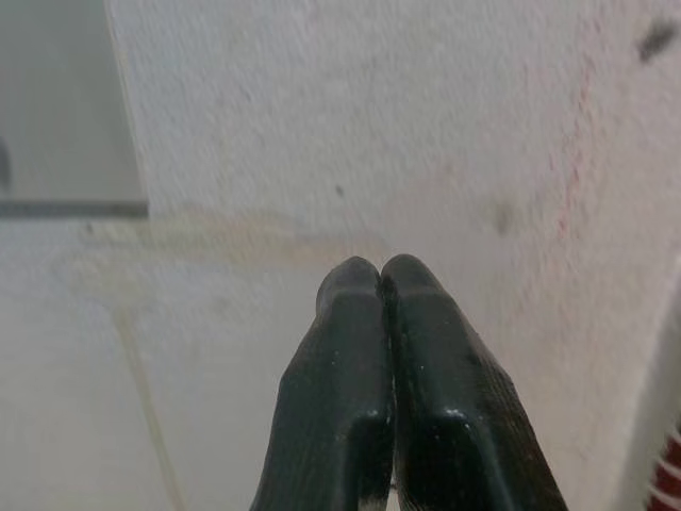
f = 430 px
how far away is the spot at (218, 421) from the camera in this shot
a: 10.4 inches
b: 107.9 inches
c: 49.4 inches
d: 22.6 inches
a
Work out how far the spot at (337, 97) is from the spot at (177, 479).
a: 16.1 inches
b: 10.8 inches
b
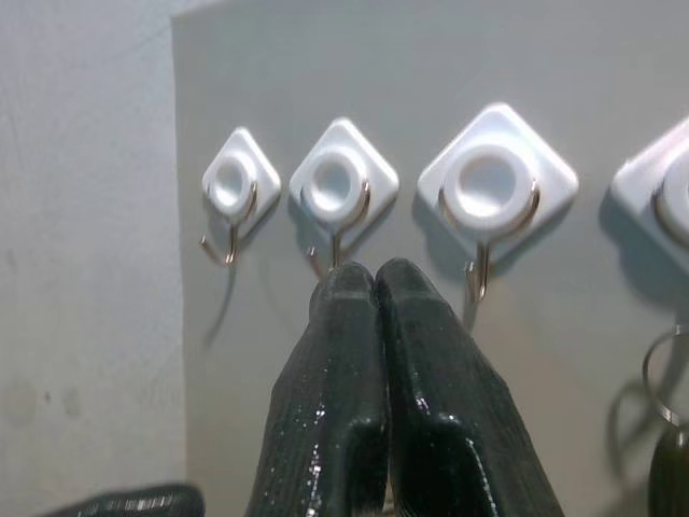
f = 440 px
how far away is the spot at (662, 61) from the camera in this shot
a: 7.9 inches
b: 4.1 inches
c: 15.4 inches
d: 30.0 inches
b
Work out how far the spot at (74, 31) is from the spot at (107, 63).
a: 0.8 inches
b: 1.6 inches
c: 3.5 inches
b
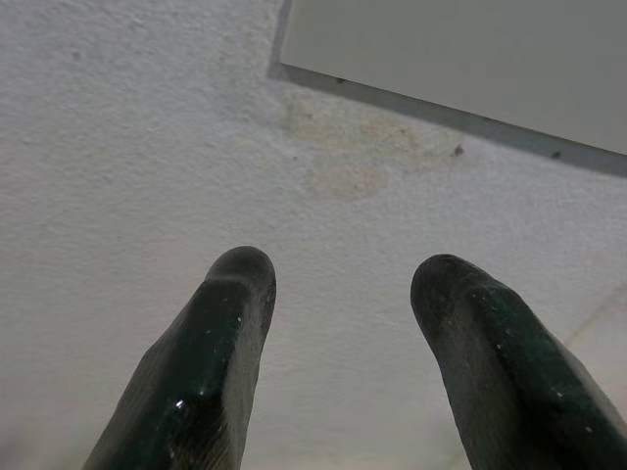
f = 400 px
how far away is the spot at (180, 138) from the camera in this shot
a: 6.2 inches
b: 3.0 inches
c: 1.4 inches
a
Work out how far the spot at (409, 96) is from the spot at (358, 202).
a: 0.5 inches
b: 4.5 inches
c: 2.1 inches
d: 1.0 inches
c
